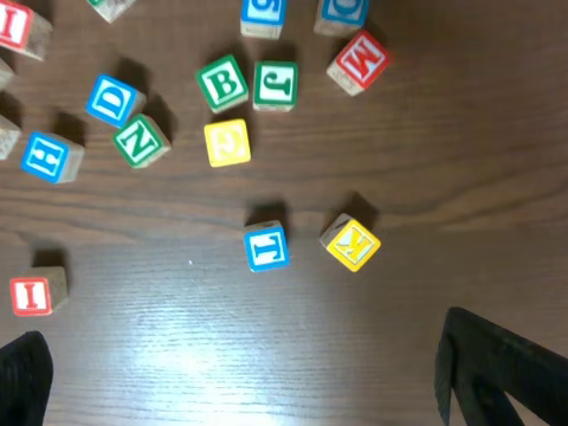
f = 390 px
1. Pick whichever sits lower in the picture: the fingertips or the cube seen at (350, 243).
the fingertips
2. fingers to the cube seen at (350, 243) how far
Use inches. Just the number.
8.4
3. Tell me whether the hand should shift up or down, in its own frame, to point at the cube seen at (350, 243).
down
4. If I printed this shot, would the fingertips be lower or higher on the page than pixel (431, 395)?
higher
